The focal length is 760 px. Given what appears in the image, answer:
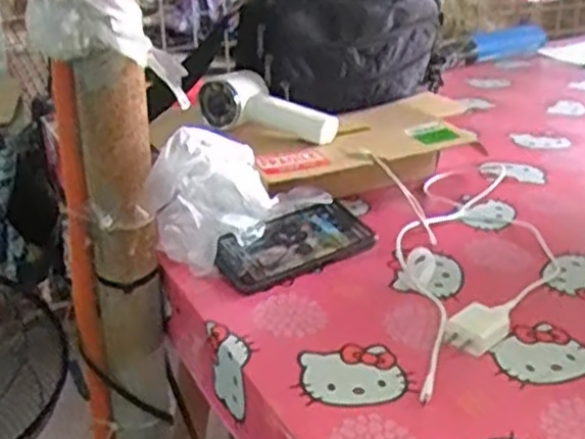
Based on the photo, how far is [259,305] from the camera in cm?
67.0

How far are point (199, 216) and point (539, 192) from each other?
16.40 inches

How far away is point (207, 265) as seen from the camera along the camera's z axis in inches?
28.32

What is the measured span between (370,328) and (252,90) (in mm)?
346

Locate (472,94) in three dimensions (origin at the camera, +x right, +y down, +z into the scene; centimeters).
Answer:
(29.7, -20.7, 125.2)

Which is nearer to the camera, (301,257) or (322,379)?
(322,379)

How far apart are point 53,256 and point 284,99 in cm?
48.4

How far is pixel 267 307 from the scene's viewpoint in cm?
66.9

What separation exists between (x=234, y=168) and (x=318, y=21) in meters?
0.247

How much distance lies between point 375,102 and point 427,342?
0.398 metres

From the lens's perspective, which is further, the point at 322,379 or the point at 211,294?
the point at 211,294

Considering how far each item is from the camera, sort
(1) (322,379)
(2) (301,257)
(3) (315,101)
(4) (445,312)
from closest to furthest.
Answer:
(1) (322,379), (4) (445,312), (2) (301,257), (3) (315,101)

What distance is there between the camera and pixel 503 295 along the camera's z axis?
674 mm

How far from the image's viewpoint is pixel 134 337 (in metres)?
0.731

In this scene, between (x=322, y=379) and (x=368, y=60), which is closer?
(x=322, y=379)

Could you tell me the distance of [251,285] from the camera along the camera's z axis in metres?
0.690

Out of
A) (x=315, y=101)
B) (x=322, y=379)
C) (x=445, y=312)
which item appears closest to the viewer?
(x=322, y=379)

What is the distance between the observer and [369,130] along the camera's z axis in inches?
34.75

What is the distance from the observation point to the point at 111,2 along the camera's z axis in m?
0.602

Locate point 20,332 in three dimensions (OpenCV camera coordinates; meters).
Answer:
(-0.455, 0.189, 1.265)

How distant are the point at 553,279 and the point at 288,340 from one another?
26.2cm

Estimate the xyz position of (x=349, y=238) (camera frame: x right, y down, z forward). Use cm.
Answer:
(5.7, 1.9, 75.9)

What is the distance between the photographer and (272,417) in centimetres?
56.5
